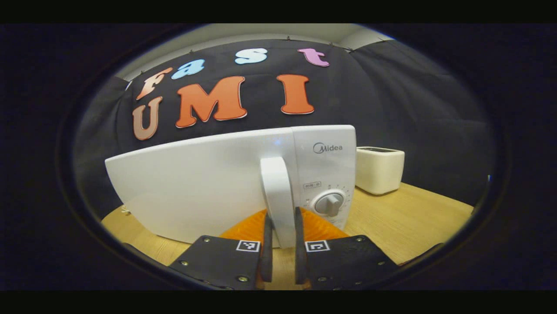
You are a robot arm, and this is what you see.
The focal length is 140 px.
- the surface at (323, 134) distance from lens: 12.8 centimetres
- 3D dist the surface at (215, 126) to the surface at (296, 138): 55.8 centimetres
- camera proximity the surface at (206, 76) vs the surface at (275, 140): the surface at (275, 140)
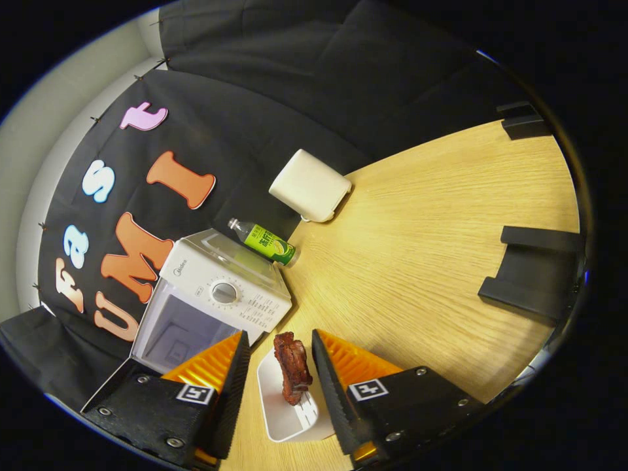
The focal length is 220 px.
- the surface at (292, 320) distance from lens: 32.9 centimetres
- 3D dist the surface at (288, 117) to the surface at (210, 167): 40.9 centimetres
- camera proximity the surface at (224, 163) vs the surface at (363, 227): the surface at (363, 227)
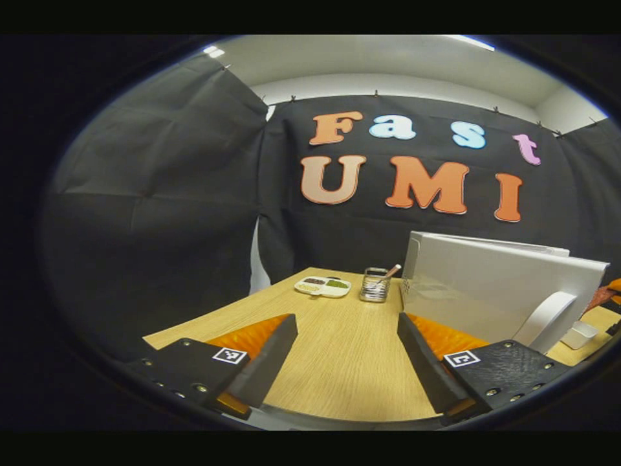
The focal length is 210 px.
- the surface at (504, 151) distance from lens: 58.1 centimetres
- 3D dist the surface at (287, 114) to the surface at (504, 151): 122.9 centimetres
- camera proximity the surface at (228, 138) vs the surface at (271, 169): the surface at (228, 138)
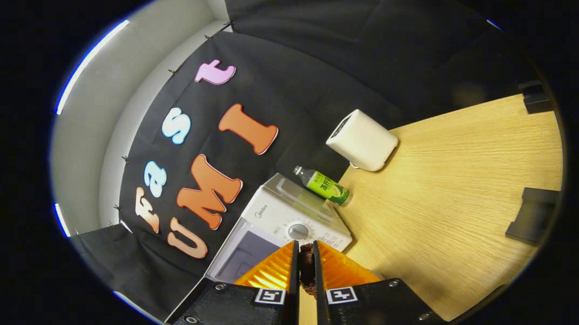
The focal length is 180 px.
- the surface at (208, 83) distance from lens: 86.5 centimetres
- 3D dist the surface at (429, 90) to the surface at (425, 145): 51.0 centimetres
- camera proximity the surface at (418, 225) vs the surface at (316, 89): the surface at (418, 225)
